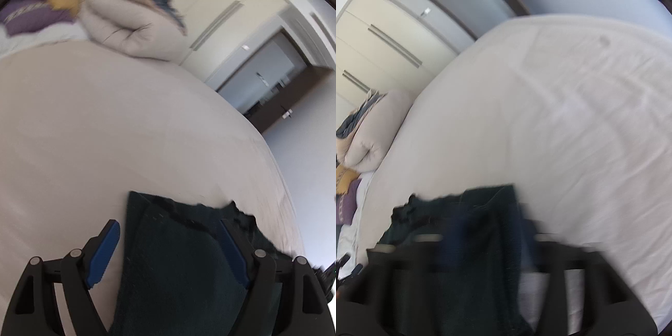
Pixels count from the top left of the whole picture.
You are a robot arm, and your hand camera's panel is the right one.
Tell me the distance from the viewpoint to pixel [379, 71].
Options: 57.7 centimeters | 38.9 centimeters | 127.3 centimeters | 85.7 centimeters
127.3 centimeters

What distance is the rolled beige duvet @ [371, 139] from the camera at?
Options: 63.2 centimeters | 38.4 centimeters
63.2 centimeters

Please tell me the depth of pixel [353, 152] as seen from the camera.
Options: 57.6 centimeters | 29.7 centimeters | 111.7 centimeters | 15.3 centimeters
57.6 centimeters

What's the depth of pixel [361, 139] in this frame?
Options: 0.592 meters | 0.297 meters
0.592 meters

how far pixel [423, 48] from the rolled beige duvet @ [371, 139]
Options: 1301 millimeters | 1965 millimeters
1301 millimeters

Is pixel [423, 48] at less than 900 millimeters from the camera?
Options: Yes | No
No

